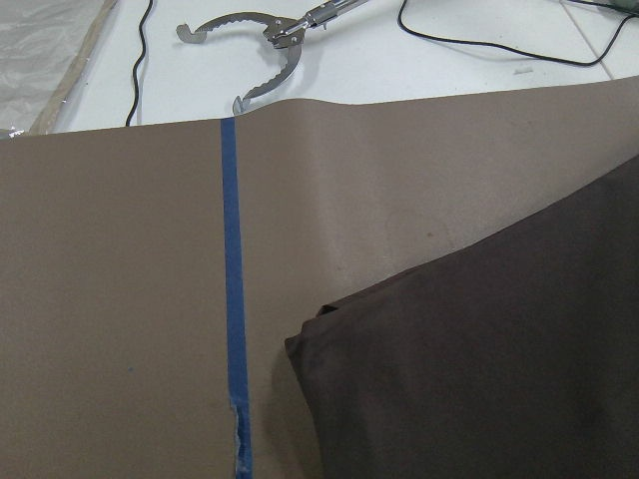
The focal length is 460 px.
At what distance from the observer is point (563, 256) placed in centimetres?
26.8

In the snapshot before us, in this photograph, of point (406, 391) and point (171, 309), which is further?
point (171, 309)

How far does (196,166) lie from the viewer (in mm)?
316

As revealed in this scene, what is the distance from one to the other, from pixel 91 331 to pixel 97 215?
0.079m

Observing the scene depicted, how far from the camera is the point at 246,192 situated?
304 millimetres

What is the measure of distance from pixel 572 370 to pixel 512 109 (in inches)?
7.78

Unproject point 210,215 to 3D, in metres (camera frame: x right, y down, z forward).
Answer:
(-0.070, -0.017, 0.295)

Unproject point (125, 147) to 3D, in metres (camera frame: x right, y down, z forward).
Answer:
(-0.136, -0.067, 0.325)

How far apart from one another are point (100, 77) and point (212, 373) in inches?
16.16

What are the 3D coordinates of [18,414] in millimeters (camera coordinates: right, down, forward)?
(-152, 87, 233)

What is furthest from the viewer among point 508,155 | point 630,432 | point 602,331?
point 508,155

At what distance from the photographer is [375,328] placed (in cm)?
24.4

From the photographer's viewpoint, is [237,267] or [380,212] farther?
[380,212]

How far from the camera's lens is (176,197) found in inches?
11.90

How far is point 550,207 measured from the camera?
0.966ft

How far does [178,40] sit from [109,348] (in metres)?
0.417

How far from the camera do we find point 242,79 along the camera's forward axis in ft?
1.662

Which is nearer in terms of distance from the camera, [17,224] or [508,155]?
[17,224]

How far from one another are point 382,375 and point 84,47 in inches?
20.05

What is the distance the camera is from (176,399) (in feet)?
0.777

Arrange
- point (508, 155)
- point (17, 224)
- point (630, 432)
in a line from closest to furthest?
point (630, 432)
point (17, 224)
point (508, 155)

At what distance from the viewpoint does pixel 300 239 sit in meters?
0.285

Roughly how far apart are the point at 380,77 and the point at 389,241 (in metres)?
0.294
